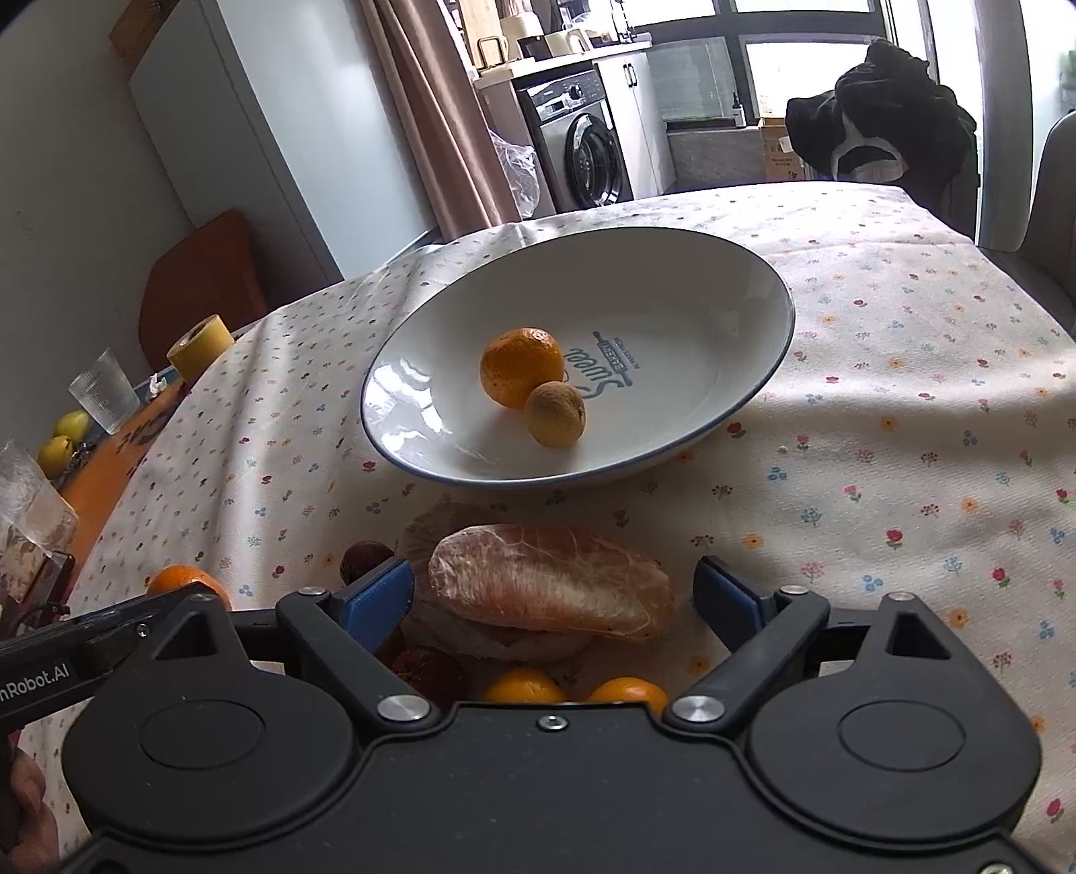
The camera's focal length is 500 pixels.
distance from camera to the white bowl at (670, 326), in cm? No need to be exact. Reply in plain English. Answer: Relative to the camera, the white bowl at (670, 326) sits at a depth of 25 centimetres.
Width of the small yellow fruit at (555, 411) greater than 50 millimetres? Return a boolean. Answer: false
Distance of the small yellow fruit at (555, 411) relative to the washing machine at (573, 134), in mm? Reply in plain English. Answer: A string stretched from the washing machine at (573, 134) to the small yellow fruit at (555, 411) would measure 1725 millimetres.
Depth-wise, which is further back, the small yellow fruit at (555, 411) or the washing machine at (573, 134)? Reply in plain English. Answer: Of the small yellow fruit at (555, 411) and the washing machine at (573, 134), the one sitting further away is the washing machine.
